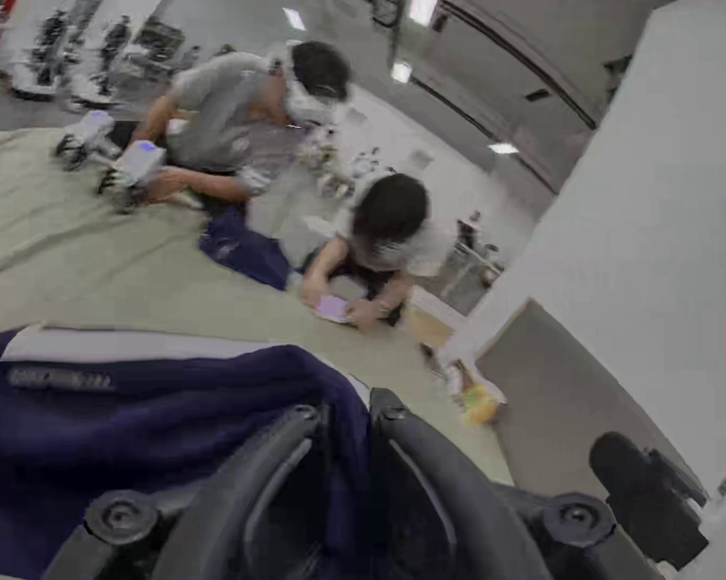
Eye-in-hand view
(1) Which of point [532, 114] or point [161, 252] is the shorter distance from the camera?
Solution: I'd say point [161, 252].
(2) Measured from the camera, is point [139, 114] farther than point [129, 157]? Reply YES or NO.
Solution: YES
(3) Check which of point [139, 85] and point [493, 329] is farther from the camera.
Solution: Point [139, 85] is farther.
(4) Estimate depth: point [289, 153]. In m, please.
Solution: 0.97 m.
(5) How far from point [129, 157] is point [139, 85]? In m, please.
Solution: Close to 6.56 m.
